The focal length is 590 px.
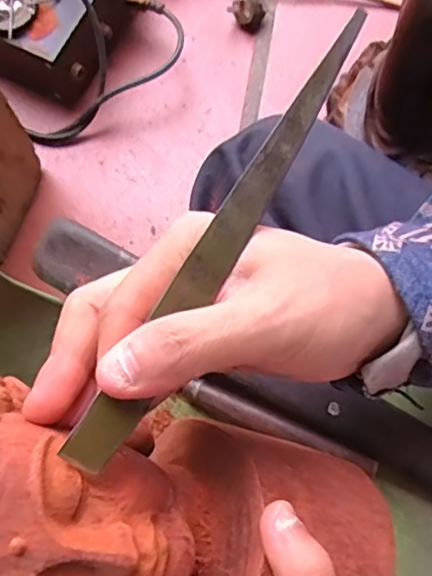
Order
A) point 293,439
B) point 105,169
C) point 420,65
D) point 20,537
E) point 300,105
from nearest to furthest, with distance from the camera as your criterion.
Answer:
point 20,537 < point 300,105 < point 293,439 < point 420,65 < point 105,169

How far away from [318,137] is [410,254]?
0.224m

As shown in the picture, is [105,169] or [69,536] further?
[105,169]

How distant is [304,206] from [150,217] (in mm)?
284

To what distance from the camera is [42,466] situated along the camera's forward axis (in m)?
0.179

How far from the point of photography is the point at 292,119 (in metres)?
0.218

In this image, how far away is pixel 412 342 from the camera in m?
0.214

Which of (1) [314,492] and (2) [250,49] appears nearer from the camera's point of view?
(1) [314,492]

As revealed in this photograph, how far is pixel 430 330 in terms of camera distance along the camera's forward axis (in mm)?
211

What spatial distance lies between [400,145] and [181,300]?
338mm

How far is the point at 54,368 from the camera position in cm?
20.0

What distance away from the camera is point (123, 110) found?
0.689 m

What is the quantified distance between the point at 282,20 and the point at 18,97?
314 mm

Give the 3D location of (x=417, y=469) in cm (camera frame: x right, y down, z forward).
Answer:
(10.9, 9.8, 31.2)

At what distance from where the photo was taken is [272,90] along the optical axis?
0.699m

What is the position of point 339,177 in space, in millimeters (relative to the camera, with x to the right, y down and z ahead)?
(83, -74, 407)

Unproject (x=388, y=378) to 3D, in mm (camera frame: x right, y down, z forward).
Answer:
(65, 34, 222)

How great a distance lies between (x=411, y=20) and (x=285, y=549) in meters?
0.335

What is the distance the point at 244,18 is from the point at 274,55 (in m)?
0.052

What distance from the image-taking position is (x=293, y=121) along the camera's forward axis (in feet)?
0.716

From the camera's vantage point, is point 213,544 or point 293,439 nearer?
point 213,544

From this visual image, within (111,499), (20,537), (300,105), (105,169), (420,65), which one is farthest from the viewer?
(105,169)

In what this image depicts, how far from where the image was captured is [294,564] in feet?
0.631
